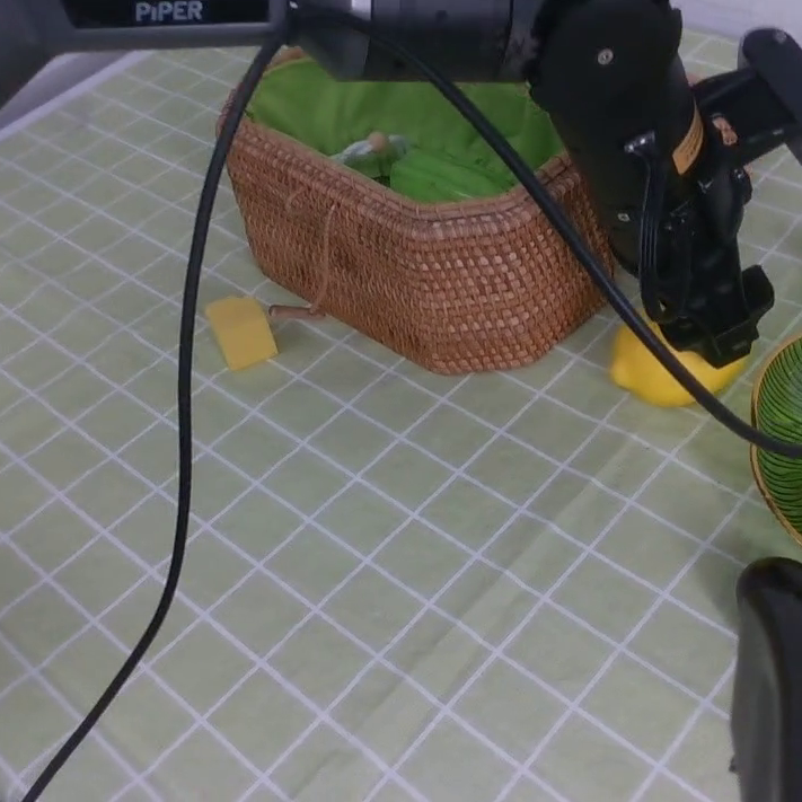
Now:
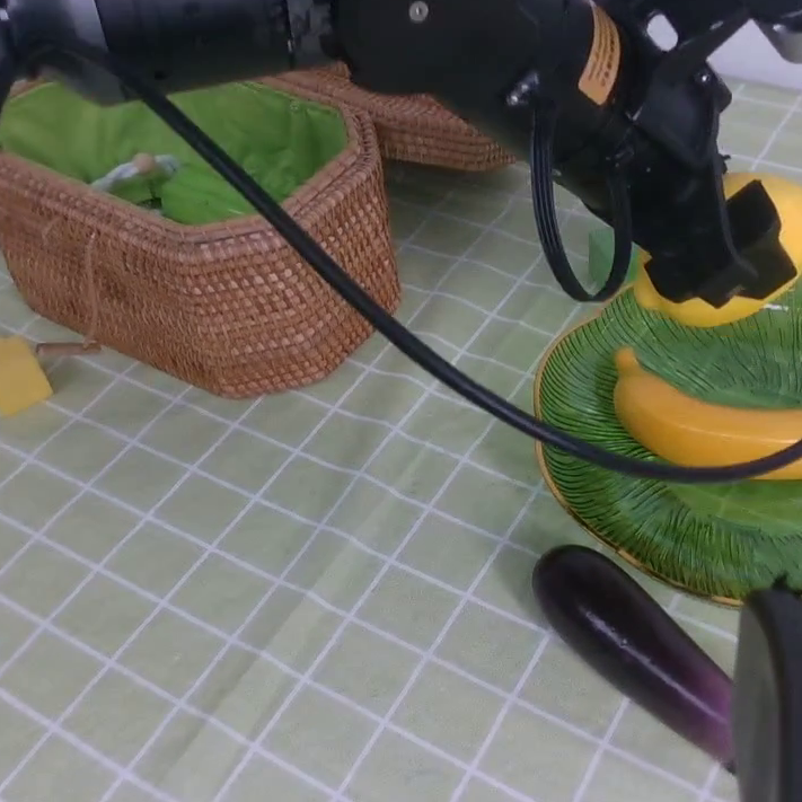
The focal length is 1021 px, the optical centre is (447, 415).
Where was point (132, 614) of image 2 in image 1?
[338, 567]
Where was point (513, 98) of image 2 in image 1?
moved
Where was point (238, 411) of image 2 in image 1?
[447, 386]
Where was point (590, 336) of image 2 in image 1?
out of view
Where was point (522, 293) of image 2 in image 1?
hidden
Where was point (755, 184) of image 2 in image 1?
moved
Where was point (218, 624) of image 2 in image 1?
[417, 588]
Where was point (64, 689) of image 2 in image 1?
[271, 630]
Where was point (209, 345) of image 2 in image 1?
[429, 320]
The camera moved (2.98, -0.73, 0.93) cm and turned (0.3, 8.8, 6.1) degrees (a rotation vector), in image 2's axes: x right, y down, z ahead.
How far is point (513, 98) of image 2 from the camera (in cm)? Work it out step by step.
Match in image 1: it moved, so can't triangulate
Estimated depth ≈ 33.0 cm
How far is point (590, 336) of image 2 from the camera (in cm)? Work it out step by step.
Match in image 1: out of view, so can't triangulate
Estimated depth ≈ 61.9 cm
